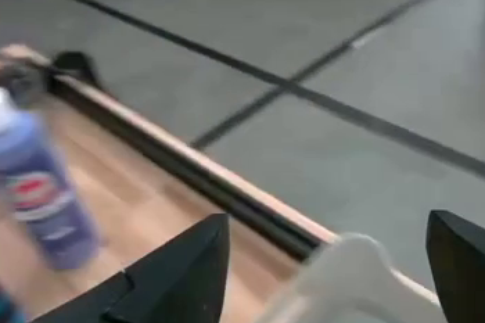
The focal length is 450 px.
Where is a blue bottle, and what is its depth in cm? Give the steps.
Location: (7, 143)
Edges: (3, 193), (56, 154)
Apparent span = sqrt((56 - 3)**2 + (193 - 154)**2) = 66 px
Physical span ~ 4.5 cm
Distance = focal length * physical span / apparent span = 450 * 4.5 / 66 = 30.7 cm
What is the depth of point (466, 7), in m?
2.587
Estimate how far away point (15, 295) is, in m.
0.371
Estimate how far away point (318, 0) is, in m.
2.792
